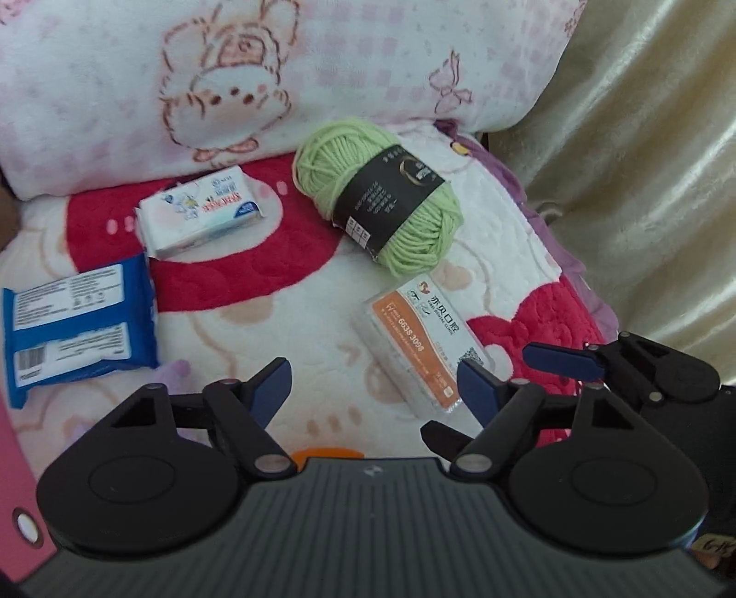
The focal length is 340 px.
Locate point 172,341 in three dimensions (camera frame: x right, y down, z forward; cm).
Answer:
(-12.2, 3.6, 18.3)

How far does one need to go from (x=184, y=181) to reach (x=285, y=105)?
0.321ft

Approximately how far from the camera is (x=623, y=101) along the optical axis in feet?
1.344

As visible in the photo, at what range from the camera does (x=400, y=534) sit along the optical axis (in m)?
0.044

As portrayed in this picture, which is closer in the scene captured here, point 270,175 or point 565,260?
point 270,175

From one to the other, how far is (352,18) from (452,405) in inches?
10.88

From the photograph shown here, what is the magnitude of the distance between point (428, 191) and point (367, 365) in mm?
118

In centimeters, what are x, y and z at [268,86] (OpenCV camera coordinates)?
(-7.3, -14.1, 20.9)

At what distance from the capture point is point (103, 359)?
0.147 metres

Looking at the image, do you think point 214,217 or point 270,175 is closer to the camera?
point 214,217

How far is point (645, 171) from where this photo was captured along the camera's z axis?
0.414 metres

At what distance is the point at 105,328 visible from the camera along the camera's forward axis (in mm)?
156

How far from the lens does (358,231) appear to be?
0.222 meters

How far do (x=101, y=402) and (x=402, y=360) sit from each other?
0.192 meters

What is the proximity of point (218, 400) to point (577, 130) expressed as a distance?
0.668 metres

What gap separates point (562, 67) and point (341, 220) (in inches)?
20.34

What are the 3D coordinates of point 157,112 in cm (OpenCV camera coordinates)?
(-14.1, -11.3, 17.3)

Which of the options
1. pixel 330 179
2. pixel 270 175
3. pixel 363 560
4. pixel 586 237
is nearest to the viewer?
pixel 363 560

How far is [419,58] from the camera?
0.254m

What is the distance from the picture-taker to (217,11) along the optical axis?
5.57 inches

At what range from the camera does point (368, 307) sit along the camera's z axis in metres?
0.209

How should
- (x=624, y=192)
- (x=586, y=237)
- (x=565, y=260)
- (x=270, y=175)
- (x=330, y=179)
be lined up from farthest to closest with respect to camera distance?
(x=586, y=237)
(x=624, y=192)
(x=565, y=260)
(x=270, y=175)
(x=330, y=179)

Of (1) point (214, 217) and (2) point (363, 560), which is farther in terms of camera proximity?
(1) point (214, 217)
